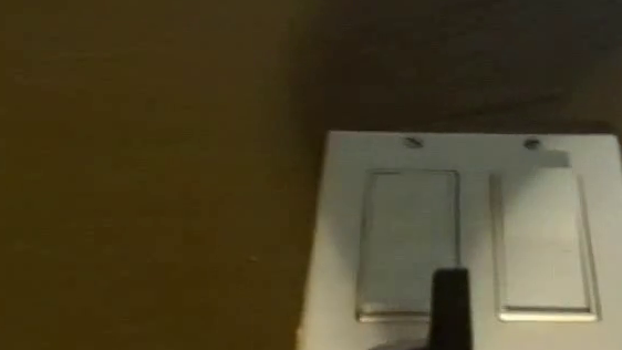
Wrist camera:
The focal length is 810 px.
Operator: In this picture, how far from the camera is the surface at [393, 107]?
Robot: 0.333 m
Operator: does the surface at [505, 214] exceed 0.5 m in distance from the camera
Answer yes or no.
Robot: no
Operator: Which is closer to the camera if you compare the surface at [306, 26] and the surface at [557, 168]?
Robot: the surface at [557, 168]
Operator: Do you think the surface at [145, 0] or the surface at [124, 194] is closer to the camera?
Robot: the surface at [124, 194]
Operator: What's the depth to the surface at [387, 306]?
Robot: 0.262 m
